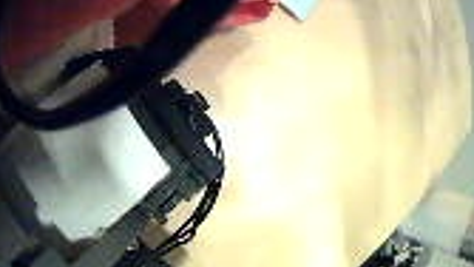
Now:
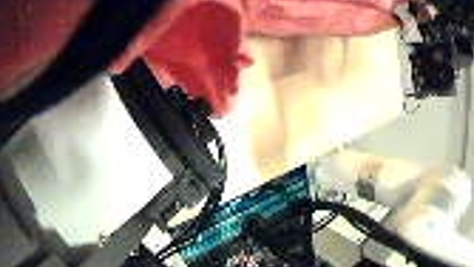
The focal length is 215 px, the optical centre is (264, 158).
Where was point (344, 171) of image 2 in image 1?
[445, 224]
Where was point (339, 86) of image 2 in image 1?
[438, 103]
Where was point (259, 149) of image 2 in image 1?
[356, 230]
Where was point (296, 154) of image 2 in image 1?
[395, 218]
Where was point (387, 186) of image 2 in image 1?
out of view
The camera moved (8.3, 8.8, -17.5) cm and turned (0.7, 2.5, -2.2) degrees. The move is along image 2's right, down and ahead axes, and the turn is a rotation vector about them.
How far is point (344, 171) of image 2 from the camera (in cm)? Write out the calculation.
Same point in image 1: (445, 224)
Lens distortion: too large to triangulate
Depth ≈ 43.3 cm
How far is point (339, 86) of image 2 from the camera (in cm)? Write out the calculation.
Same point in image 1: (438, 103)
Lens distortion: too large to triangulate
Depth ≈ 43.8 cm
